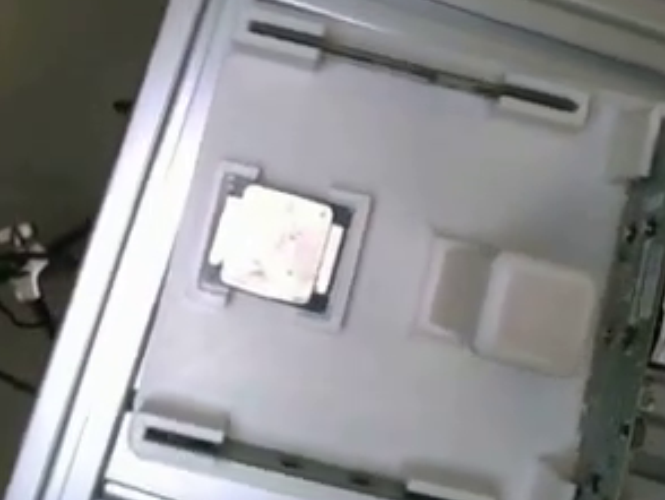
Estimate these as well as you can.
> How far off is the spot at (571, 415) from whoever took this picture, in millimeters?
375 mm.
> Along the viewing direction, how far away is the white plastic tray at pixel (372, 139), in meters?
0.37 m.
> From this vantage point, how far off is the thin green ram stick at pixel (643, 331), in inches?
12 in.
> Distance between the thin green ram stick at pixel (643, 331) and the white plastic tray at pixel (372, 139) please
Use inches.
5 in.
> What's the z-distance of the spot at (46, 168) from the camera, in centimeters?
124 cm.
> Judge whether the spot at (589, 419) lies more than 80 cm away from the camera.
No.
